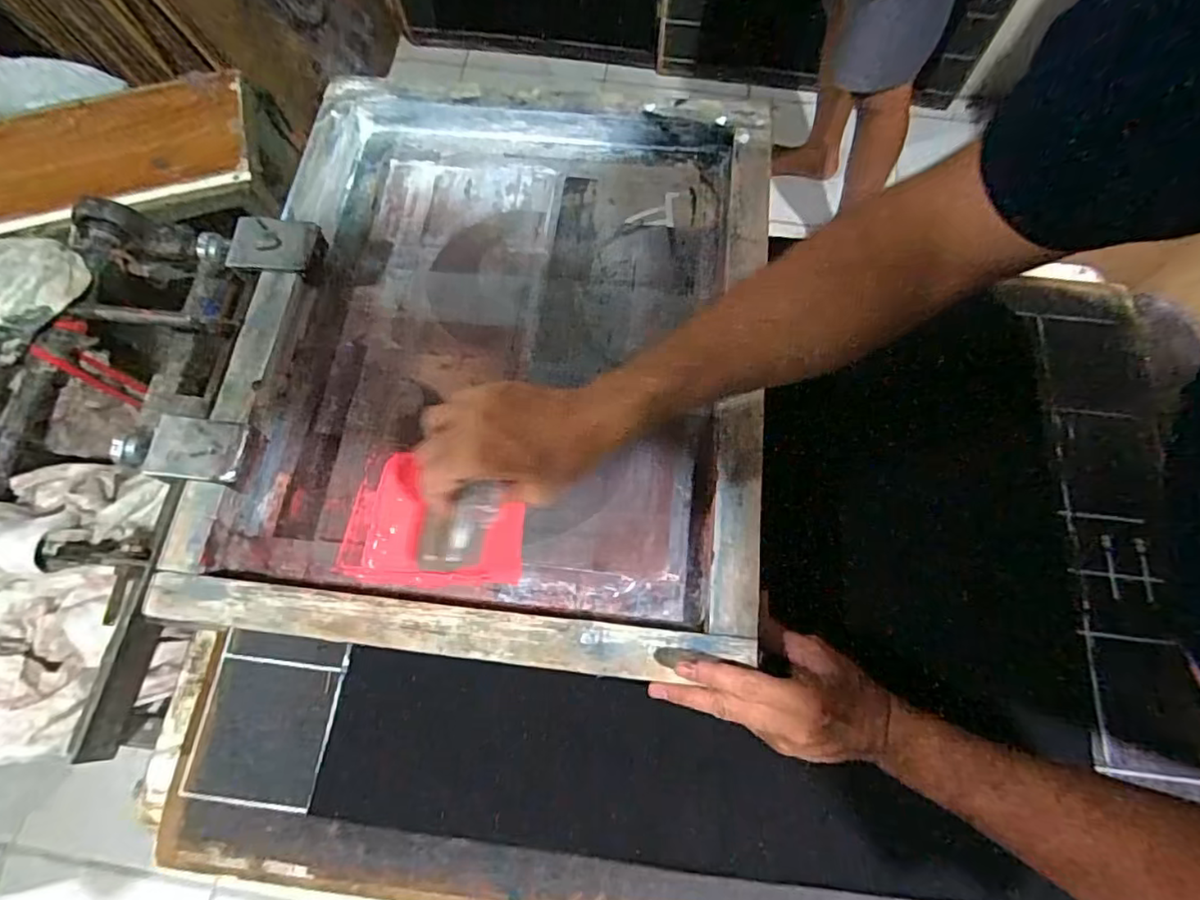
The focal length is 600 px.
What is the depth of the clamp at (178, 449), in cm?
50.3
